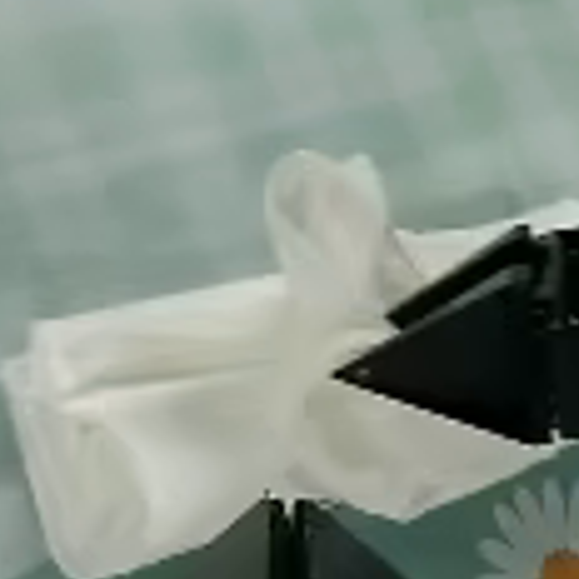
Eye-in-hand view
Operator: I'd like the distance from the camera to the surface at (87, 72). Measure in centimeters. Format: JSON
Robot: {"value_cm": 58.8}
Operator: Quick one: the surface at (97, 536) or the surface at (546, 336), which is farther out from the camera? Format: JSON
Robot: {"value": "surface at (97, 536)"}
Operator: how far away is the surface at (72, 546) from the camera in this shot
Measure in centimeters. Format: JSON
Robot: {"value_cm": 50.5}
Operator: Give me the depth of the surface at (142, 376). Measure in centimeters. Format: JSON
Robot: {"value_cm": 52.2}
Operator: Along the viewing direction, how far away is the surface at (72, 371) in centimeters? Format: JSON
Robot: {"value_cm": 51.4}
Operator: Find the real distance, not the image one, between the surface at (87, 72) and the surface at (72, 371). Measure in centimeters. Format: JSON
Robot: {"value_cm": 15.9}
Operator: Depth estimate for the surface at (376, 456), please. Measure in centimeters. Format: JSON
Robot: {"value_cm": 53.9}
